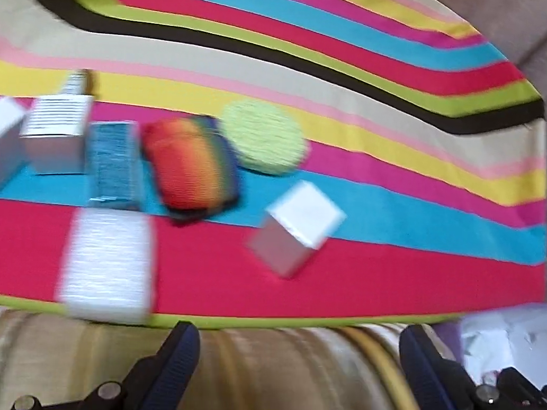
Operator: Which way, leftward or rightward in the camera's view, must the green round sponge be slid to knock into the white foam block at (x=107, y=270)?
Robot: leftward
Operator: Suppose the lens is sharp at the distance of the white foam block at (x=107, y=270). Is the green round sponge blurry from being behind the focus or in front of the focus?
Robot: behind the focus
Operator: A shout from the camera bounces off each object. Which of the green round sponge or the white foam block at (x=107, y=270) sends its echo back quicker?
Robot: the white foam block
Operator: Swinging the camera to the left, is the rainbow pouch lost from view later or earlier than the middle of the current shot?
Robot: later
